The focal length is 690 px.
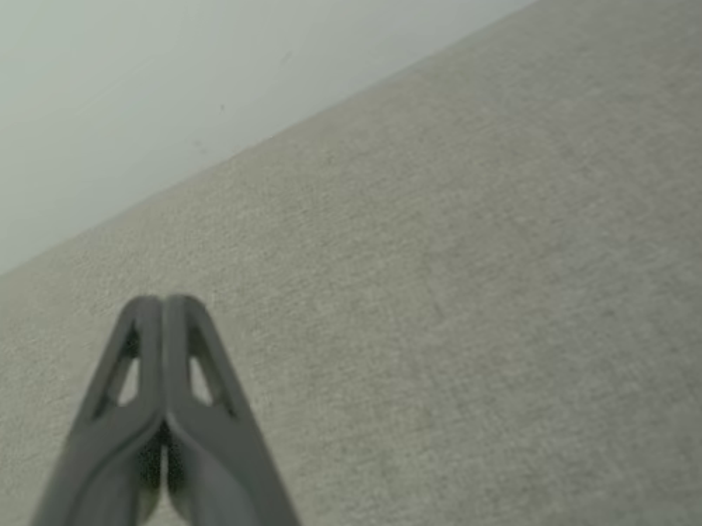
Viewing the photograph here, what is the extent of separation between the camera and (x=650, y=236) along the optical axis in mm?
255

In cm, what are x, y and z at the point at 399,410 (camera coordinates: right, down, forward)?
(1.5, 4.8, 23.5)

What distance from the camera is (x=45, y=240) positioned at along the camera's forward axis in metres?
0.686

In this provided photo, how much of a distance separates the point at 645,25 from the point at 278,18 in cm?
32.8

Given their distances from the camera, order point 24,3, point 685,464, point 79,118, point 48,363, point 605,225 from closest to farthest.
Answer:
point 685,464 → point 605,225 → point 48,363 → point 24,3 → point 79,118

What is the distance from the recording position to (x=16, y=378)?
13.50 inches

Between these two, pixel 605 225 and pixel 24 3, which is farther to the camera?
pixel 24 3

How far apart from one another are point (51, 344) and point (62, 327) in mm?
12

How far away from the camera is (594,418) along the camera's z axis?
213mm

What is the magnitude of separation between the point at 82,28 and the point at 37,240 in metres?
0.234

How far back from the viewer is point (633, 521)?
0.190 meters

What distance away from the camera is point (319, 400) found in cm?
24.9

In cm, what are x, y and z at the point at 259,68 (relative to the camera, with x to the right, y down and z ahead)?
(-8.2, -17.7, 62.6)

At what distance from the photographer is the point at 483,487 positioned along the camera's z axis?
0.207 metres

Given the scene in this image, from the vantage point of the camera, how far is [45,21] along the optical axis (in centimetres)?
56.7

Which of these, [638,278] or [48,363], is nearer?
[638,278]

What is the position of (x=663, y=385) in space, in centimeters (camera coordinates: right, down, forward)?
(8.2, 3.3, 21.4)

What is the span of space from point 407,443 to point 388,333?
0.049 metres

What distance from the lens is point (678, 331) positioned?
224 mm

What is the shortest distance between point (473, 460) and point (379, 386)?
1.69 inches

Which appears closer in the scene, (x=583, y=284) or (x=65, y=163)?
(x=583, y=284)

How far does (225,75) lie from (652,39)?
37.4cm

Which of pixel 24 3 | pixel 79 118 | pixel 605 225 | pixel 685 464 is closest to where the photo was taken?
pixel 685 464
